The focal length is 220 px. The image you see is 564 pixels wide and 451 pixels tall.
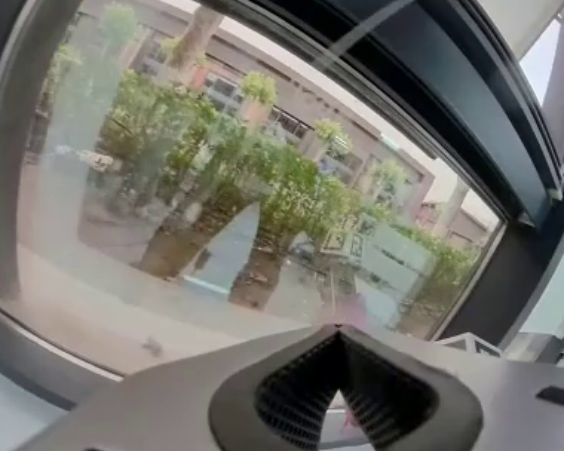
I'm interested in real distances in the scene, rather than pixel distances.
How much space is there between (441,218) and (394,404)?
330 millimetres

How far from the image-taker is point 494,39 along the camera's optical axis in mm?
113

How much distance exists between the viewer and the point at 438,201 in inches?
11.25

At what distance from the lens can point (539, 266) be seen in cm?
22.2

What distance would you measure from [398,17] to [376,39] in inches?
1.20

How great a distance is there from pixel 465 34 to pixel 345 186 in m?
0.212

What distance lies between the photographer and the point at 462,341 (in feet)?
0.558

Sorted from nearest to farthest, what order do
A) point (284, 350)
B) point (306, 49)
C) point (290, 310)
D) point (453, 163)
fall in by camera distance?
point (284, 350) → point (306, 49) → point (453, 163) → point (290, 310)

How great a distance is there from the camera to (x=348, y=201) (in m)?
0.277

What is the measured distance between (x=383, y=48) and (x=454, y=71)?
77 mm

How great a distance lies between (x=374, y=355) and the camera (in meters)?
0.073

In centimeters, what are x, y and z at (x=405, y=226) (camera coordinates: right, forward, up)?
(18.2, 29.8, -0.2)

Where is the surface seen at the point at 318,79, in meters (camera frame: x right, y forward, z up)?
(0.033, 0.215, 0.160)

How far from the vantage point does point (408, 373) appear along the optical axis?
5.7 cm

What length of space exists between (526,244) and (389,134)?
1.120 feet

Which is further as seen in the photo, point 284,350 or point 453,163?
point 453,163

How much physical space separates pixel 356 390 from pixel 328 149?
0.773ft

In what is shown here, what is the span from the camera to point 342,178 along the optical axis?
0.265 meters

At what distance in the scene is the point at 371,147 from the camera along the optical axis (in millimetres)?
251

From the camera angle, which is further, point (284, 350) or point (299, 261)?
point (299, 261)

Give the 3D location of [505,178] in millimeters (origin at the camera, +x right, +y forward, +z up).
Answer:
(273, 188, 58)

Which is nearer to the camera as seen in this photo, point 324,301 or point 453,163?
point 453,163

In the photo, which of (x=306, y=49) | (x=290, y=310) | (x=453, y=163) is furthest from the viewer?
(x=290, y=310)
